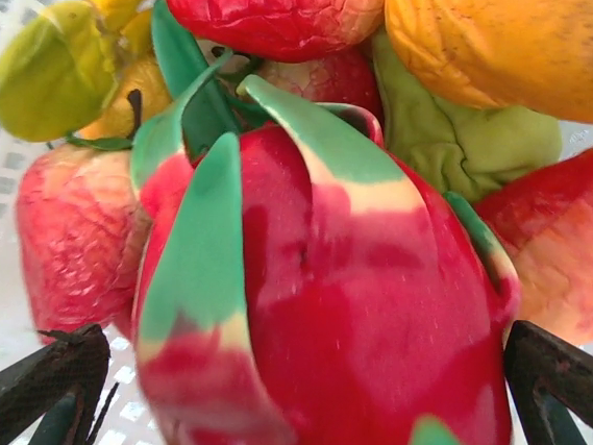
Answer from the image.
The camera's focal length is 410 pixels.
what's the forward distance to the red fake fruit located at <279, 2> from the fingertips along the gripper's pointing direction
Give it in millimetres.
59 mm
